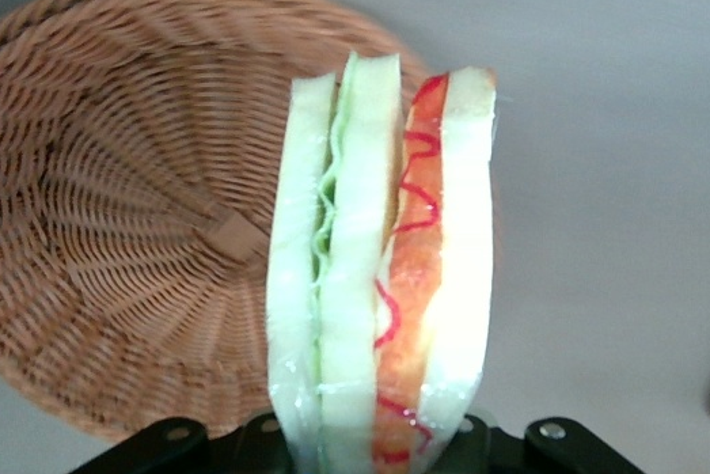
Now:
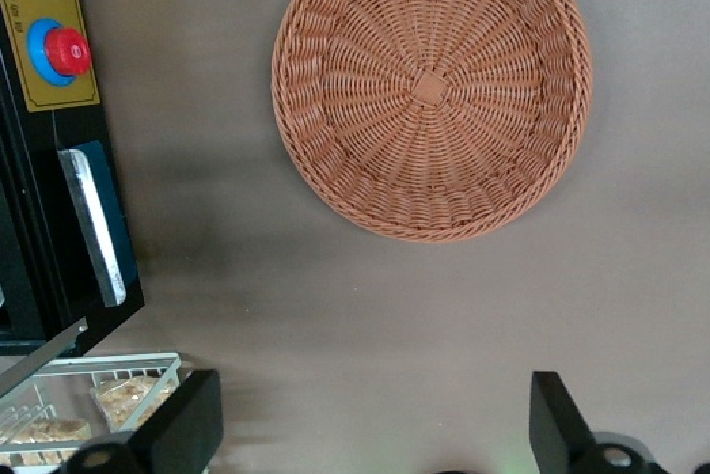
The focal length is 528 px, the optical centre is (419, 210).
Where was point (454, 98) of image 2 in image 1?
hidden
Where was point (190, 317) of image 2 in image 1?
out of view
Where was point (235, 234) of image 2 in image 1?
out of view
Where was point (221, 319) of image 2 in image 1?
out of view
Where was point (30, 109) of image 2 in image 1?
out of view
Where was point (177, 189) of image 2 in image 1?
out of view
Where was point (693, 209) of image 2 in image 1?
hidden
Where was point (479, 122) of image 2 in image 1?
hidden
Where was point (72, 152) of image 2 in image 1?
out of view
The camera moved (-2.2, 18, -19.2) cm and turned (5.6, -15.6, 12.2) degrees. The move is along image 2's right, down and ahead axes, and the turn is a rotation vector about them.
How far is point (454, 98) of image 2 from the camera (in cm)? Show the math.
Match in image 1: hidden, so can't triangulate
Depth ≈ 52.4 cm
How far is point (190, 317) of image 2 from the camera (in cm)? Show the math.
Match in image 1: out of view, so can't triangulate
Depth ≈ 64.0 cm
